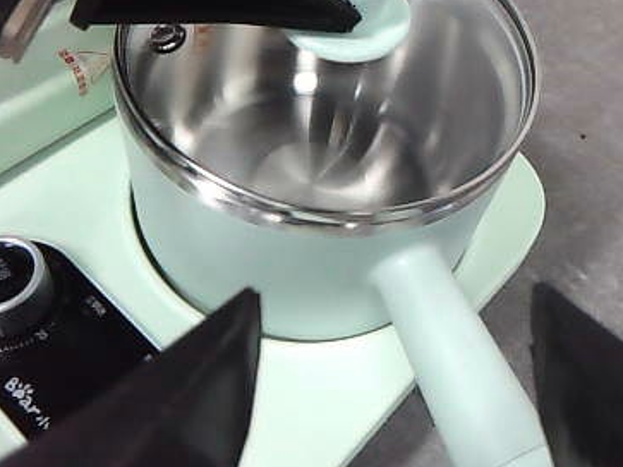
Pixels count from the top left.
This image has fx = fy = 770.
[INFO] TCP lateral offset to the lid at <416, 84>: Right: 0.9 centimetres
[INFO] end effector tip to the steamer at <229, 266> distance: 16.3 centimetres
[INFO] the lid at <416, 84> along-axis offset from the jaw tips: 21.7 centimetres
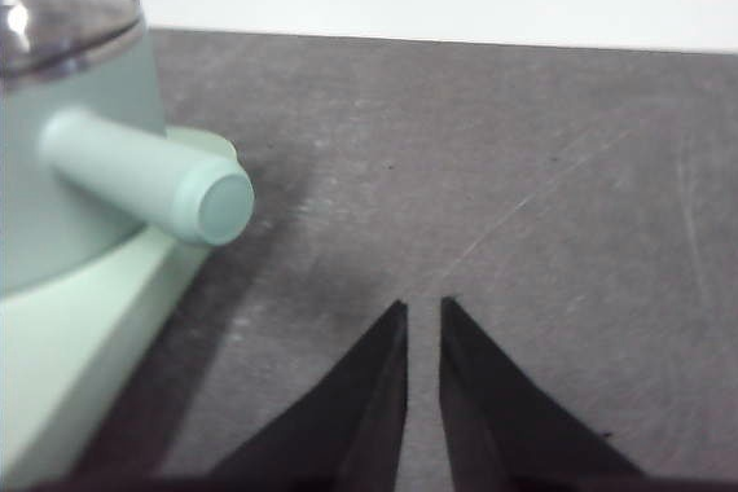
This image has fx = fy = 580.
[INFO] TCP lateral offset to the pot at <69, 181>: Left: 14.0 centimetres
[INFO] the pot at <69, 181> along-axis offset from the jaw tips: 11.2 centimetres
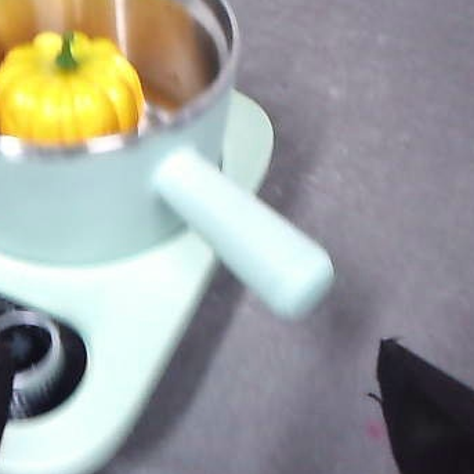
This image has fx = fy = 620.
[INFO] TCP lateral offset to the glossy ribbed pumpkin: Left: 6.5 centimetres
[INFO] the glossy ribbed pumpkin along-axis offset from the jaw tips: 21.1 centimetres
